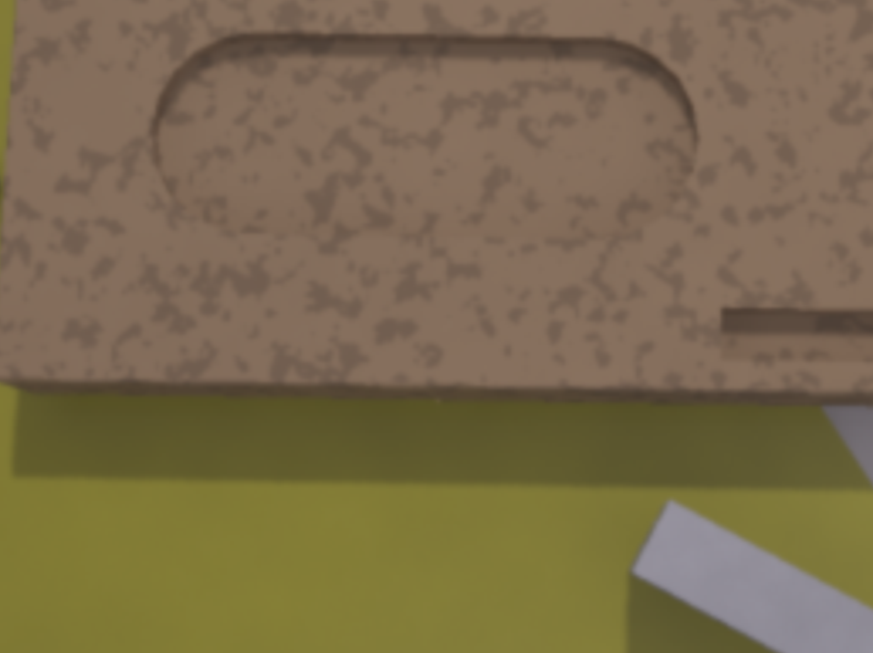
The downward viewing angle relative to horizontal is 79°.
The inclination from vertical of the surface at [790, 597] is 90°.
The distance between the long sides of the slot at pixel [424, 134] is 4 centimetres.
